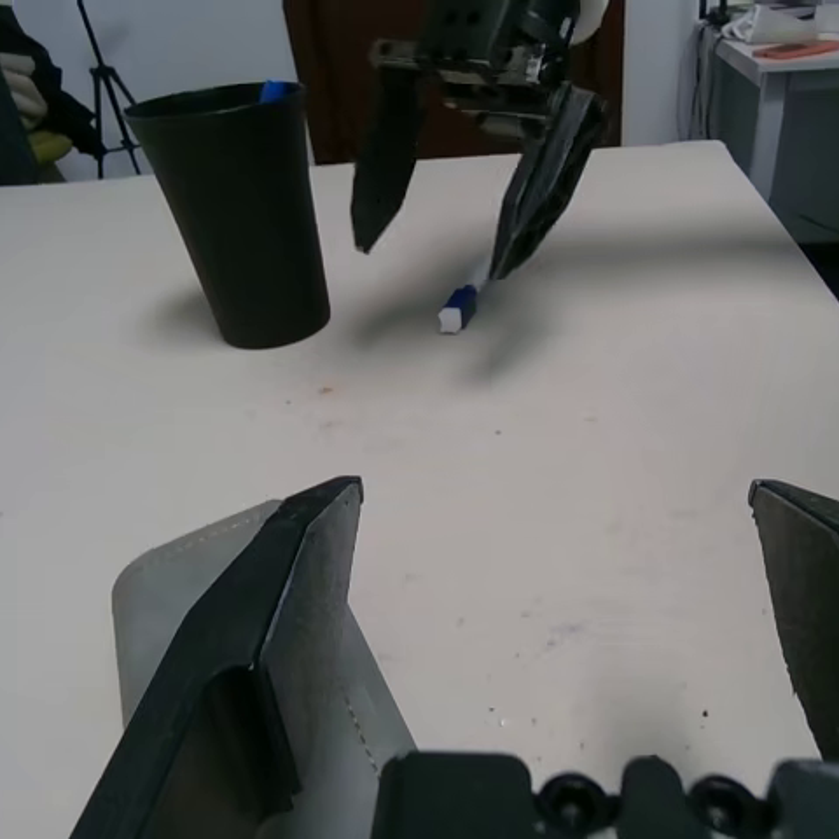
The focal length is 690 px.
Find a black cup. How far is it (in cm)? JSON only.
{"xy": [228, 152], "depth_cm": 29.3}
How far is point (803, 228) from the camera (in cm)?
202.5
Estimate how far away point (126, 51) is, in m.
1.971
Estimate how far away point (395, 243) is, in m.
0.469
